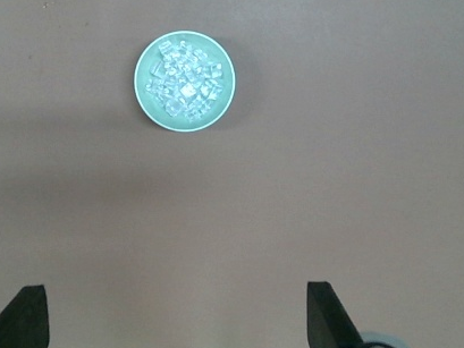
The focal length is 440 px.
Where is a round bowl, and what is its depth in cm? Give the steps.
Location: (149, 95)
Edges: (134, 81), (235, 81)
Span in pixels = 235 − 134 = 101 px
Real span ≈ 13.6 cm
Distance from the camera = focal length × real span / span in pixels = 440 × 13.6 / 101 = 59.2 cm
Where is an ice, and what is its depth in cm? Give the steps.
Location: (184, 78)
Edges: (150, 66), (219, 95)
Span in pixels = √((219 − 150)² + (95 − 66)²) = 75 px
Real span ≈ 10.3 cm
Distance from the camera = focal length × real span / span in pixels = 440 × 10.3 / 75 = 60.4 cm
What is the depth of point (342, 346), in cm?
11.2
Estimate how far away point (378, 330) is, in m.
0.723
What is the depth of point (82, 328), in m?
0.704
